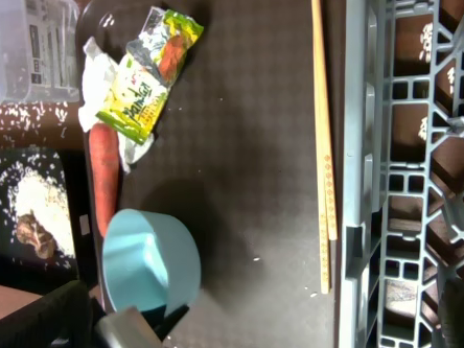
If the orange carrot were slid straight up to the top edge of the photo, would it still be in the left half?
yes
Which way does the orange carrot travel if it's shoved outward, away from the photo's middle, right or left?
left
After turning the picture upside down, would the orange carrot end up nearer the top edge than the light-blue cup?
no
